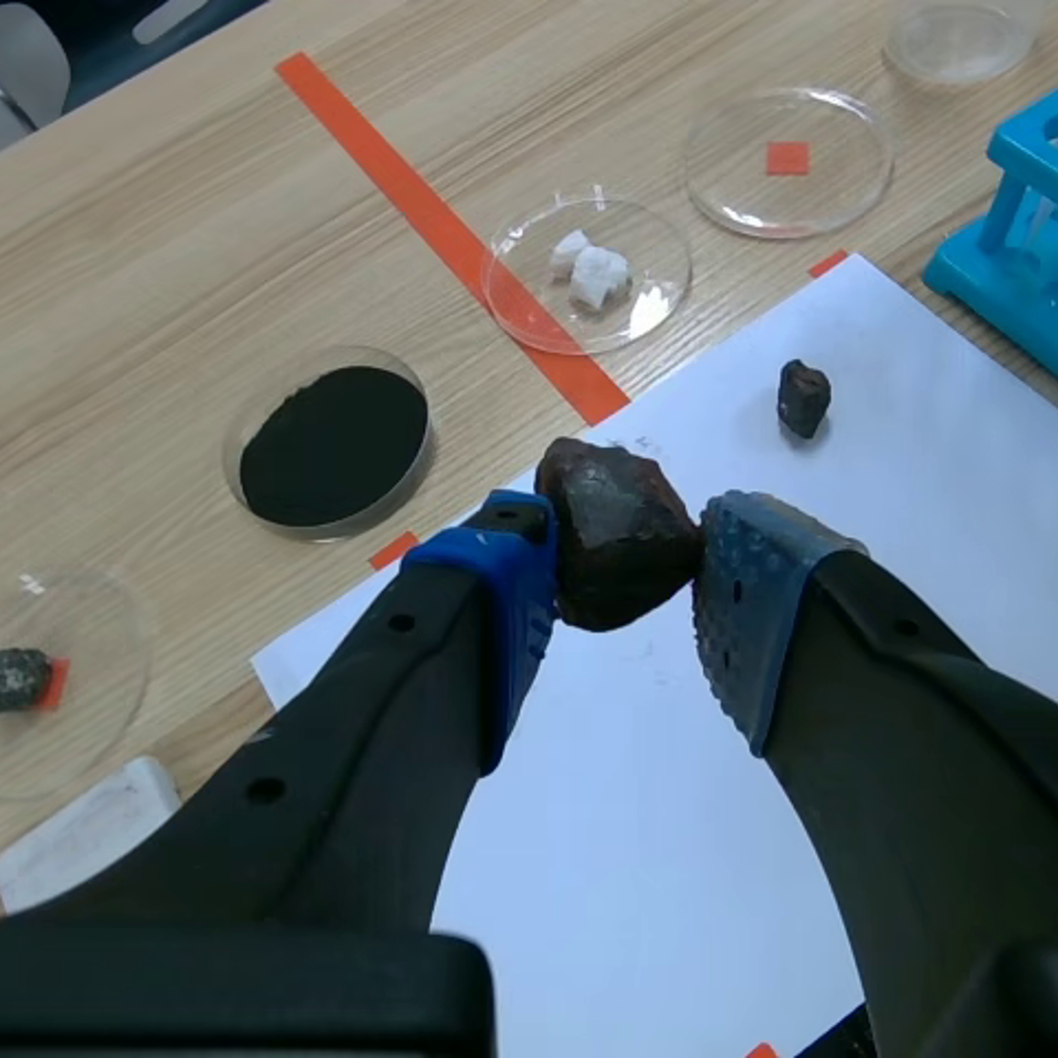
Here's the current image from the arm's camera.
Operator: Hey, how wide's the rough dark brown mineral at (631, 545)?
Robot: 0.9 inches.
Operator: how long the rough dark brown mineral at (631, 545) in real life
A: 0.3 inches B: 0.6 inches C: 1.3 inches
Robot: C
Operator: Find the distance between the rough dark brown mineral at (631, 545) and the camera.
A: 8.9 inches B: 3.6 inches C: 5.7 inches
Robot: C
